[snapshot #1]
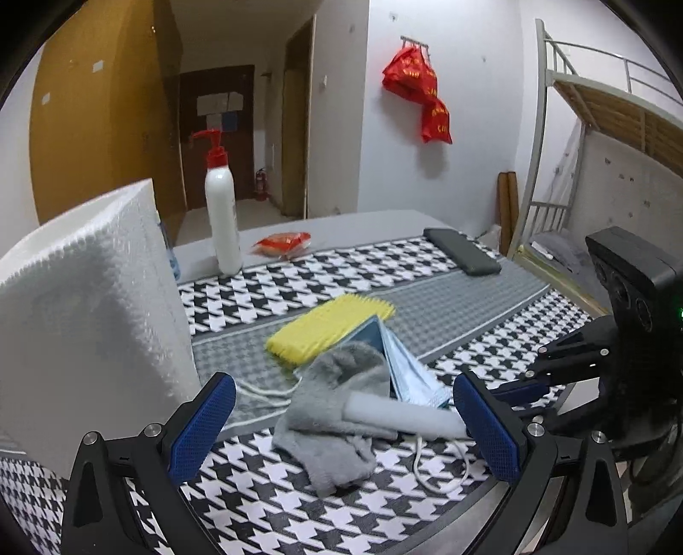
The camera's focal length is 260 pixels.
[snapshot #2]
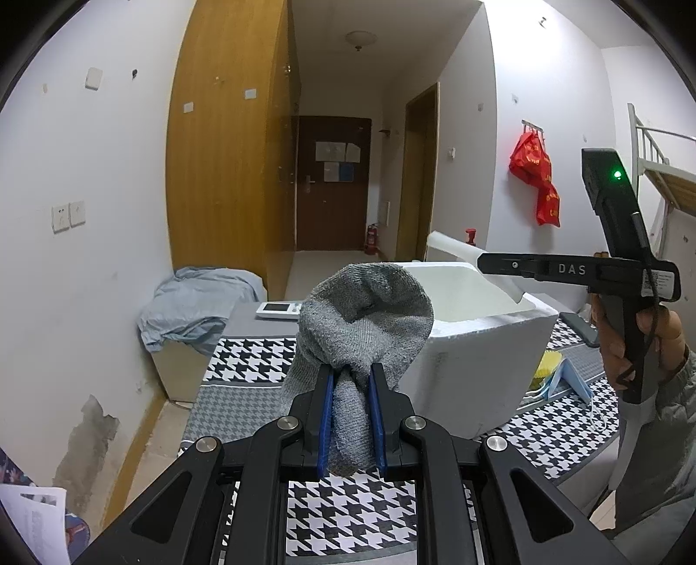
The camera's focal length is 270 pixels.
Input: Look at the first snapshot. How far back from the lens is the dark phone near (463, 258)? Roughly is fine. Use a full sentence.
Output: Seen from the camera, the dark phone near (463, 258) lies at a depth of 39 centimeters.
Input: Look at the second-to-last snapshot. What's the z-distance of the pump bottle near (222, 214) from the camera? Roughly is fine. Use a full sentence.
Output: Seen from the camera, the pump bottle near (222, 214) lies at a depth of 29 centimeters.
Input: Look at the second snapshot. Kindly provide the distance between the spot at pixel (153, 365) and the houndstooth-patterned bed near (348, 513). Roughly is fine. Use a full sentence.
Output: Taking depth into account, the spot at pixel (153, 365) and the houndstooth-patterned bed near (348, 513) are 133 centimeters apart.
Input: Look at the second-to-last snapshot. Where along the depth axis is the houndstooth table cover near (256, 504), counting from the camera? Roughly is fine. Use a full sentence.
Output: The estimated depth of the houndstooth table cover near (256, 504) from the camera is 12 centimeters.
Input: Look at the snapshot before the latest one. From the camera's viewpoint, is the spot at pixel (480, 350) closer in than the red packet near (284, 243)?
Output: yes
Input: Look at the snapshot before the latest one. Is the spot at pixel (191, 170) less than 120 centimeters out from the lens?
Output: no
